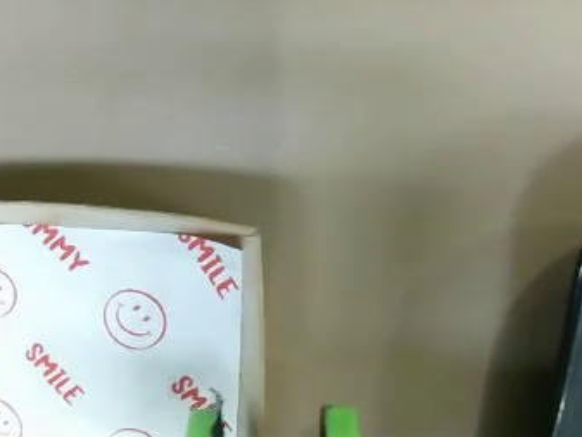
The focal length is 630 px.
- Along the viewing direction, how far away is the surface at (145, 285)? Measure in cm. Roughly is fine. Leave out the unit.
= 16
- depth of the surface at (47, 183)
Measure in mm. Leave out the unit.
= 158
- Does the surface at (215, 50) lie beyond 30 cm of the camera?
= no
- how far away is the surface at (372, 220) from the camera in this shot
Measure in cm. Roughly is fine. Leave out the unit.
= 16
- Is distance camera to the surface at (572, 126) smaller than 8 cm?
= no
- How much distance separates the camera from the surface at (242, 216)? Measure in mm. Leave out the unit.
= 158
